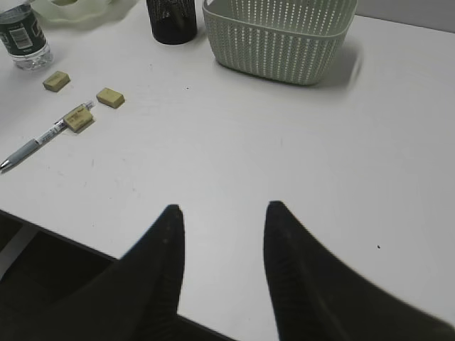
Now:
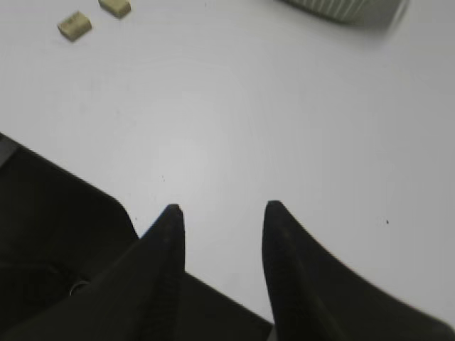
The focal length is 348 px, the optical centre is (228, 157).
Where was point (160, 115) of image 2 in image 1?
[156, 182]
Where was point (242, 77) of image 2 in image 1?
[226, 141]
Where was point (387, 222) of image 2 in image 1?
[379, 247]
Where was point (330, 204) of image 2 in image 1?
[322, 240]
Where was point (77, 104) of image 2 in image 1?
[83, 183]
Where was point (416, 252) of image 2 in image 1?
[411, 274]
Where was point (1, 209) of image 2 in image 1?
[14, 314]
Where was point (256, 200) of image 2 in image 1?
[251, 245]
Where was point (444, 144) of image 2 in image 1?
[417, 172]
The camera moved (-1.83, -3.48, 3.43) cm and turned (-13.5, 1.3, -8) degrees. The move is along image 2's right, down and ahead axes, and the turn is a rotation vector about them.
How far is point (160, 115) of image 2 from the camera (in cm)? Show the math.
In image 1: (156, 182)
Lens distortion: small
With the camera's turn undone = (156, 182) rotated by (13.5, -1.3, 8) degrees = (150, 88)
Shift in y = 88 − 115 = -27 px
Pixels from centre = 88 − 157 = -69 px
Depth = (focal length × move down − pixels from centre × move ahead) / shift = (348 × (-3.48) − (-69) × 3.43) / (-27) = (-1211.04 − (-236.67)) / (-27) = -974.37 / (-27) = 36.1 cm
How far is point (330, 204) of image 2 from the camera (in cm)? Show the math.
In image 1: (322, 240)
Lens distortion: small
With the camera's turn undone = (322, 240) rotated by (13.5, -1.3, 8) degrees = (304, 168)
Shift in y = 168 − 204 = -36 px
Pixels from centre = 168 − 157 = 11 px
Depth = (focal length × move down − pixels from centre × move ahead) / shift = (348 × (-3.48) − 11 × 3.43) / (-36) = (-1211.04 − 37.73) / (-36) = -1248.77 / (-36) = 34.7 cm
